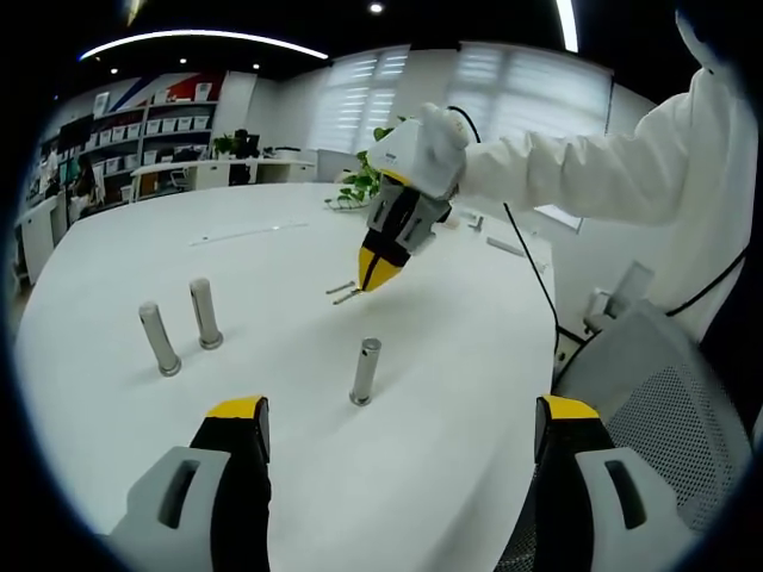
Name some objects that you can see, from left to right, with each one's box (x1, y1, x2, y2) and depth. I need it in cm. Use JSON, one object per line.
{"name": "white desk", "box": [131, 158, 315, 200], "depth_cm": 188.6}
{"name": "silver metal cylinder", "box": [190, 278, 223, 350], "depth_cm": 18.5}
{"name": "white window blind", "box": [309, 46, 408, 153], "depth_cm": 279.4}
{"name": "green potted plant", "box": [325, 128, 395, 211], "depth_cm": 76.5}
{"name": "silver metal cylinder", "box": [349, 338, 382, 406], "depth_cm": 18.8}

